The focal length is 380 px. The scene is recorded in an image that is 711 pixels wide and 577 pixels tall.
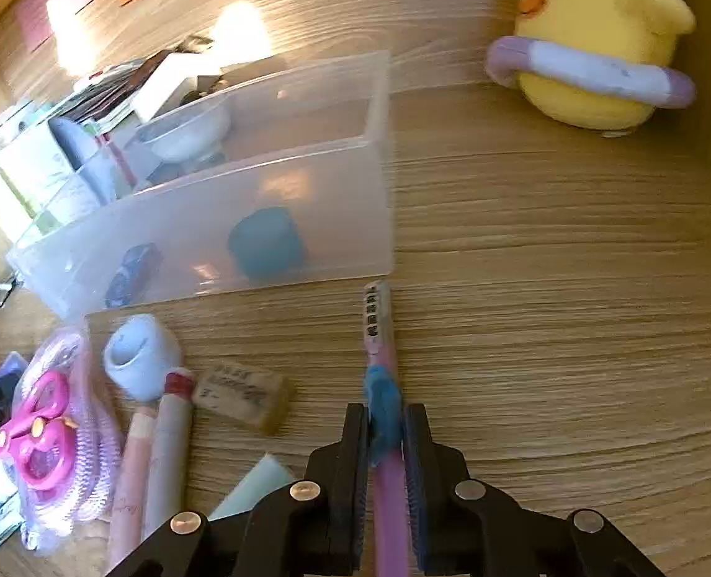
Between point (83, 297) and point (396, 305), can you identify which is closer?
point (396, 305)

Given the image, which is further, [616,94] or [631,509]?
[616,94]

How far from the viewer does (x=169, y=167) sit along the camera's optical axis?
0.32 m

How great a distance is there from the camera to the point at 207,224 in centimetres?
16.4

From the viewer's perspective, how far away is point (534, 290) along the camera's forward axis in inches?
6.13

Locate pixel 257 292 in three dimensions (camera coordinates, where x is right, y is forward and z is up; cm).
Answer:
(-5.1, 19.8, -0.2)

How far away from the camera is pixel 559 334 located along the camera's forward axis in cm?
13.7

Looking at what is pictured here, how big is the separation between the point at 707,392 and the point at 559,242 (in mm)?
102

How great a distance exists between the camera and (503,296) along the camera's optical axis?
0.16m

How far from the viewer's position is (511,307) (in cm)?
15.2

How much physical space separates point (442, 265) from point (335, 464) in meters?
0.12

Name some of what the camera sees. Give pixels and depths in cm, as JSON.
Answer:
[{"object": "yellow plush chick", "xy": [592, 35], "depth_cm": 16.2}, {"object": "white tape roll", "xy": [143, 355], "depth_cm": 15.4}, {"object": "blue grip", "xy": [384, 450], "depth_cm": 10.1}, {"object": "blue cap", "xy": [267, 243], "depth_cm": 17.2}, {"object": "cork-like block", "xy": [242, 395], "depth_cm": 14.2}]

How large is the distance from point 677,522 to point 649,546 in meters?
0.01

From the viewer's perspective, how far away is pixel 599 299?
14.3 centimetres

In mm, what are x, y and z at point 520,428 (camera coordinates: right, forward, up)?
(57, 117, -48)

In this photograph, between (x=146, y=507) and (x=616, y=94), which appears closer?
(x=146, y=507)

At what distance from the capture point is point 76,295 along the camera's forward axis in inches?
8.37

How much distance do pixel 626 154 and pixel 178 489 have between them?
1.073 ft
